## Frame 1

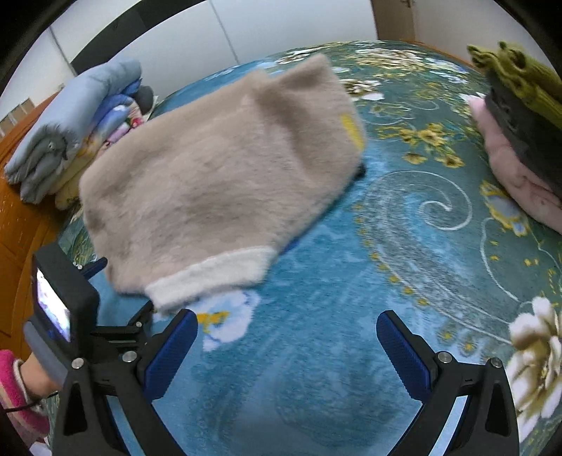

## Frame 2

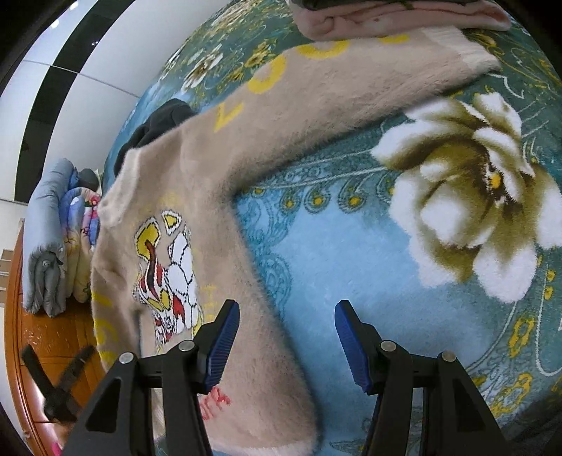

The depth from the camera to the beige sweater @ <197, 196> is 21.1 cm.
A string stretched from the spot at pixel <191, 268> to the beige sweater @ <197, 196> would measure 7.6 cm.
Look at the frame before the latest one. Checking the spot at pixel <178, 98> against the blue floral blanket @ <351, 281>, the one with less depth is the blue floral blanket @ <351, 281>.
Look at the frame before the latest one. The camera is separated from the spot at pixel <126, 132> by 63.7 cm.
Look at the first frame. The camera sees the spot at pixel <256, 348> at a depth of 17.0 cm.
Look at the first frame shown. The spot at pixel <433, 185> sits 18.7 cm from the camera.
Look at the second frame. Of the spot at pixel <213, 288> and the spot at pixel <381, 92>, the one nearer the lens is the spot at pixel <381, 92>.
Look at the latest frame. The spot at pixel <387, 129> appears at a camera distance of 13.1 cm.
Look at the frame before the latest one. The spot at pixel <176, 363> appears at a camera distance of 7.9 cm.
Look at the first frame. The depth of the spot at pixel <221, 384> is 16.1 cm.
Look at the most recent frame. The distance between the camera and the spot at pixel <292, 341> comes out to 15.7 cm.
